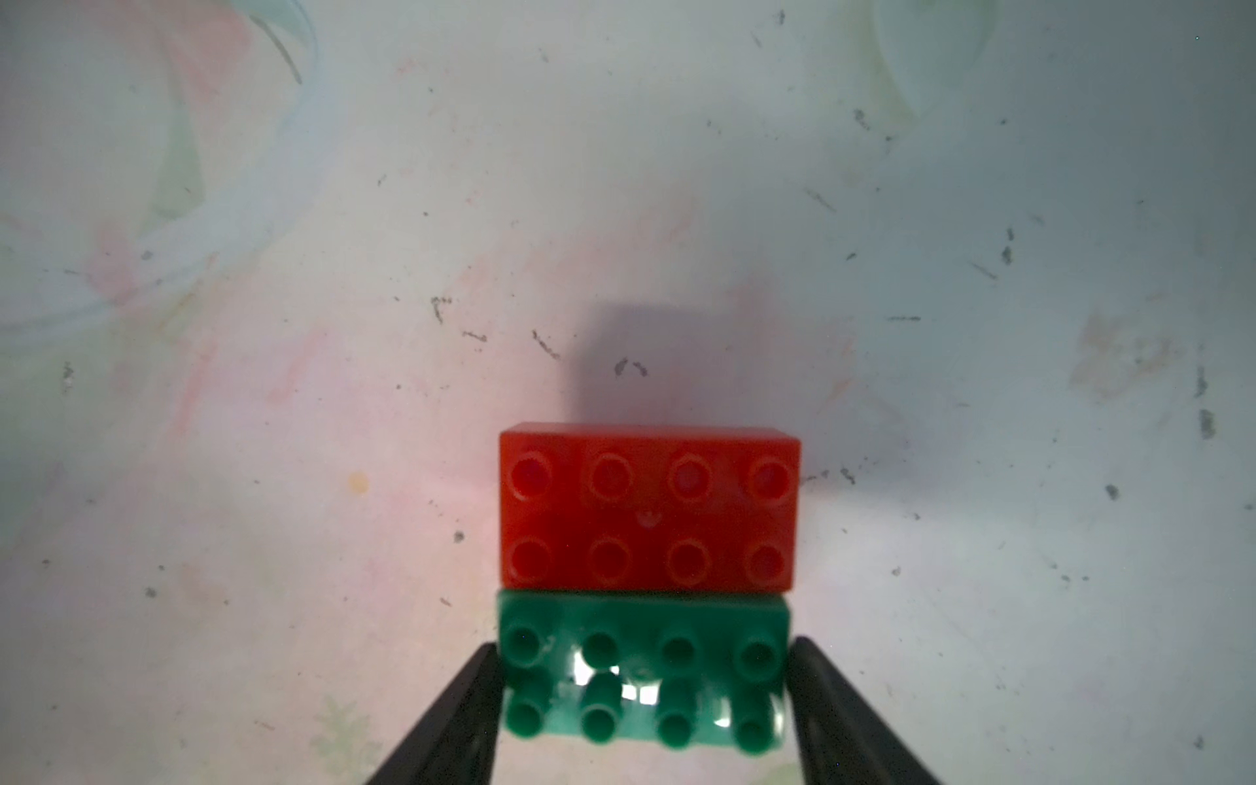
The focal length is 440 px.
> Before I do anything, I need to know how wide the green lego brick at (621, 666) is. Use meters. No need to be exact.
0.03 m.
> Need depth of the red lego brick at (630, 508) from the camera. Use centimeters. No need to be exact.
8 cm.
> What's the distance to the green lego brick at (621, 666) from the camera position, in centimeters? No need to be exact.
9 cm.
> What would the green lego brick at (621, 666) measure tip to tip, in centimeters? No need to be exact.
5 cm.
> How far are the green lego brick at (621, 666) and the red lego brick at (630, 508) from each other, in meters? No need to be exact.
0.03 m.
